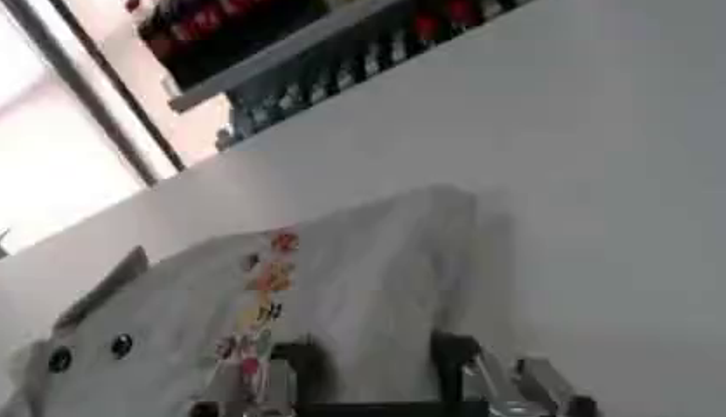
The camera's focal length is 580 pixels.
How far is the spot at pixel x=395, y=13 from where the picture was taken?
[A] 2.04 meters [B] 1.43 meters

[B] 1.43 meters

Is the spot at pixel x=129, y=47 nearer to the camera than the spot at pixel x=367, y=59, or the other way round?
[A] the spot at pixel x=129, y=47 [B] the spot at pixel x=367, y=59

[B] the spot at pixel x=367, y=59

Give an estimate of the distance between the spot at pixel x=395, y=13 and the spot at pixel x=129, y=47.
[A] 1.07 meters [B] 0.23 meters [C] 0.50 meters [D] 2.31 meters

[A] 1.07 meters

